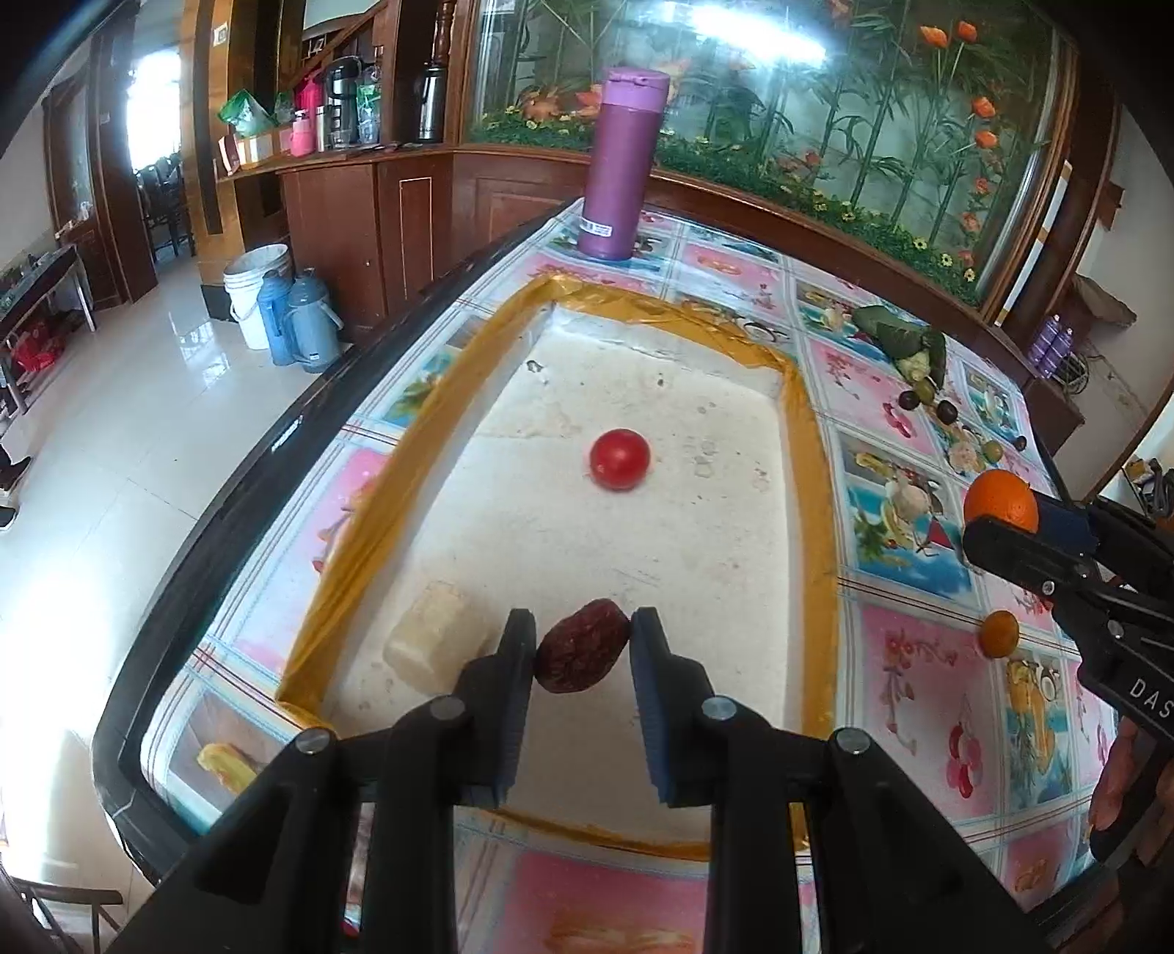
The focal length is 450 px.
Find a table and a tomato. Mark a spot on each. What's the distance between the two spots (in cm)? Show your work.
Table: pixel (903, 661), depth ≈ 19.1 cm
Tomato: pixel (621, 459), depth ≈ 21.7 cm
Offset across the image ≈ 19.2 cm
Depth offset = 21.7 - 19.1 = 2.6 cm
Distance = √(offset across the image² + depth offset²) = √(19.2² + 2.6²) = 19.4 cm
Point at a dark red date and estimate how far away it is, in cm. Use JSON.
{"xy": [580, 655], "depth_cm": 11.3}
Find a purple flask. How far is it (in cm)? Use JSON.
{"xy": [621, 162], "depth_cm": 34.7}
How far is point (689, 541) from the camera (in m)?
0.219
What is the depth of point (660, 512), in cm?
22.7
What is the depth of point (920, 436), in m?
0.330
